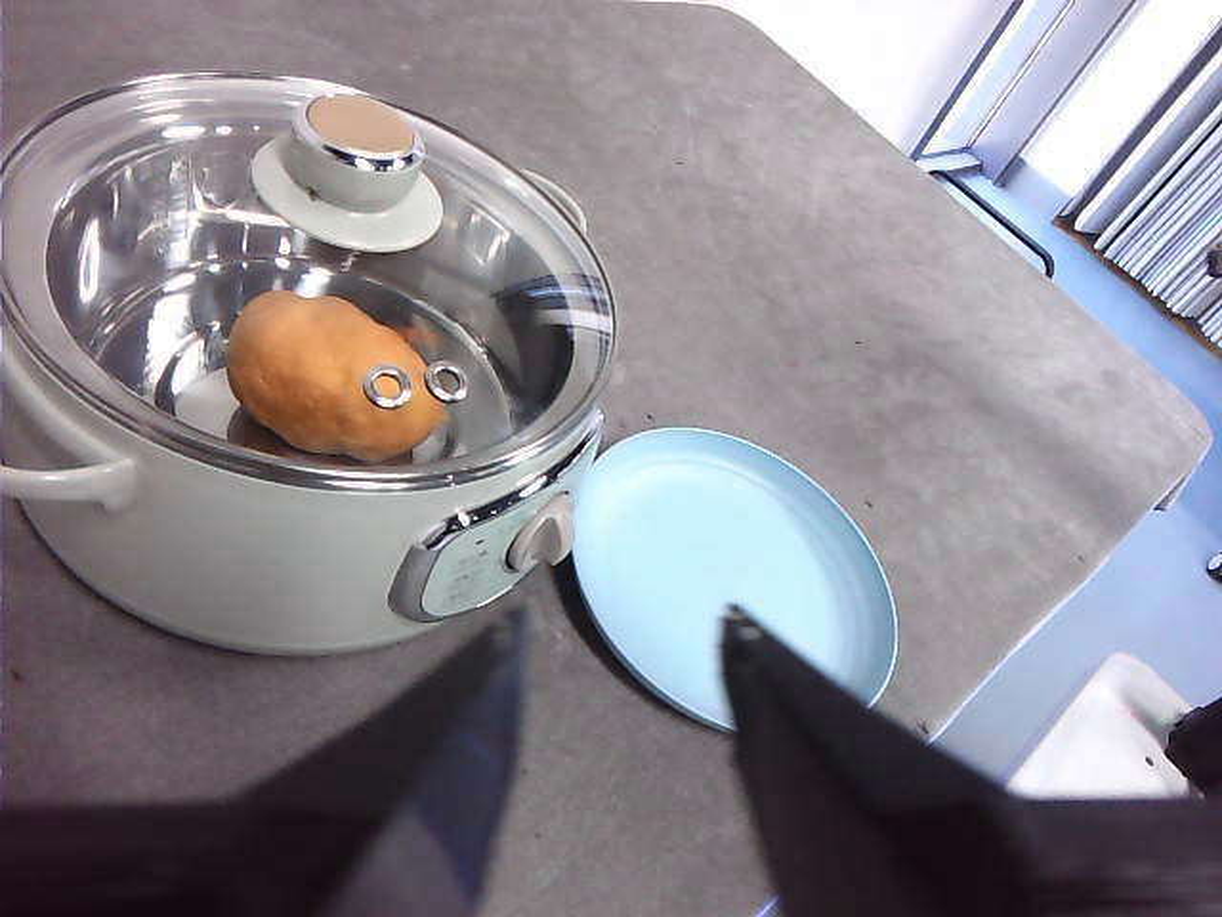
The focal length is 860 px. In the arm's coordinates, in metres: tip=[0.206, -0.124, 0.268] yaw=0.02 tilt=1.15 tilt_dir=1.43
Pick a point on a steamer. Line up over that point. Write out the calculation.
Steamer: at (247, 545)
Spot straight below the gripper: below the image
Error right in the image: about -0.083 m
Error up in the image: about 0.118 m
Image right, in the arm's axes = (cos(yaw), sin(yaw)) = (cos(0.02), sin(0.02)) = (1.000, 0.020)
Image up, in the arm's axes = (-sin(yaw), cos(yaw)) = (-0.020, 1.000)
Move = error right * image right + error up * image up = -0.083 * (1.000, 0.020) + 0.118 * (-0.020, 1.000) = (-0.085, 0.116) m
New position = tip + move = (0.206, -0.124) + (-0.085, 0.116) = (0.121, -0.008) m
Distance to move = sqrt((-0.085)^2 + 0.116^2) = 0.144 m
Already lined up (within 0.02 m)? 0.144 >= 0.02, so no
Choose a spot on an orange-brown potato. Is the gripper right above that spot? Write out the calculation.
Orange-brown potato: at (329, 375)
Spot straight below the gripper: below the image
Error right in the image: about -0.073 m
Error up in the image: about 0.196 m
Image right, in the arm's axes = (cos(yaw), sin(yaw)) = (cos(0.02), sin(0.02)) = (1.000, 0.020)
Image up, in the arm's axes = (-sin(yaw), cos(yaw)) = (-0.020, 1.000)
Move = error right * image right + error up * image up = -0.073 * (1.000, 0.020) + 0.196 * (-0.020, 1.000) = (-0.077, 0.195) m
New position = tip + move = (0.206, -0.124) + (-0.077, 0.195) = (0.129, 0.071) m
Distance to move = sqrt((-0.077)^2 + 0.195^2) = 0.210 m
Lined up (within 0.02 m)? 0.210 >= 0.02, so no
